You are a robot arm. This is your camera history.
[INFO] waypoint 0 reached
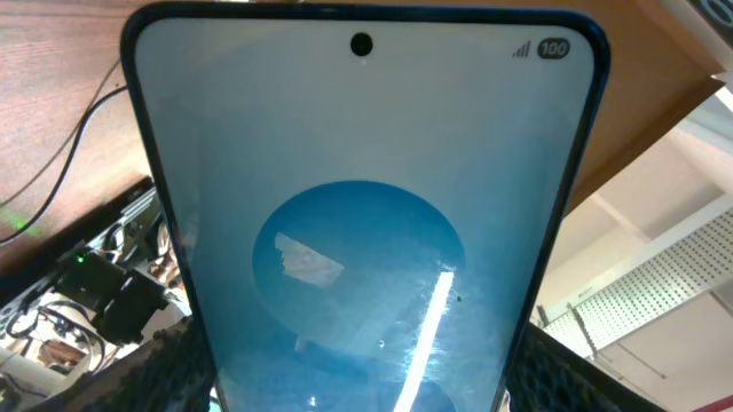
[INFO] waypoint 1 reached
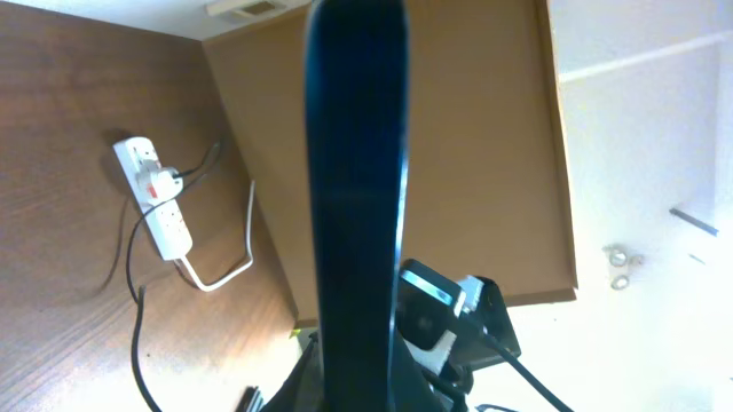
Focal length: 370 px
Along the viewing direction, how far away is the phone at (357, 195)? roughly 4.8 cm
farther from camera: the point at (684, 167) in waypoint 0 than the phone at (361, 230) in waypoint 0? yes
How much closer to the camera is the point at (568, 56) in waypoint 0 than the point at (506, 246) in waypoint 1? 88.6 cm
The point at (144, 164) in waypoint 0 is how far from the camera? roughly 58.0 cm
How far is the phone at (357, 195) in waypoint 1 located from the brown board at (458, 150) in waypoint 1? roughly 88.3 cm
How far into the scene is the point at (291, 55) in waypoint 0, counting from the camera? roughly 6.3 cm
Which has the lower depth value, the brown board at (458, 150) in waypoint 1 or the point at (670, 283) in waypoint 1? the brown board at (458, 150) in waypoint 1
